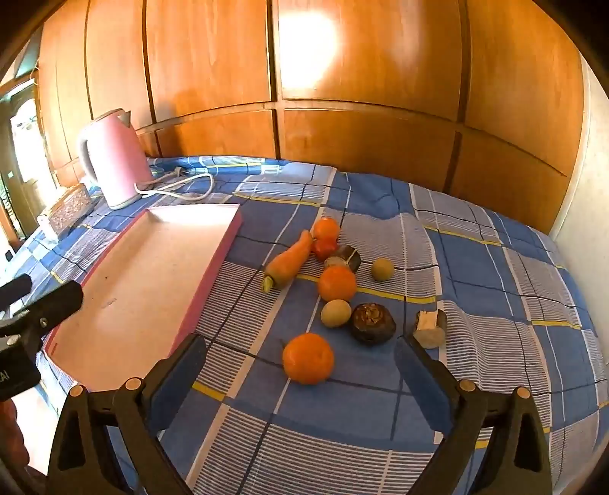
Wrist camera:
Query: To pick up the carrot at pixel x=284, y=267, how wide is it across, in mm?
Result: Approx. 28 millimeters.
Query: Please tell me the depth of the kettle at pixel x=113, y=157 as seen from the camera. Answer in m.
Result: Approx. 0.363 meters.
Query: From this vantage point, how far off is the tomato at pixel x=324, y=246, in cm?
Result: Approx. 27.8 centimeters.
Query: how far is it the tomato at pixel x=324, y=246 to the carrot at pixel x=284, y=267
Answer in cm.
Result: Approx. 6.1 centimeters.
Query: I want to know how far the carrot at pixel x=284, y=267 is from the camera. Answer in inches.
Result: Approx. 9.6 inches.
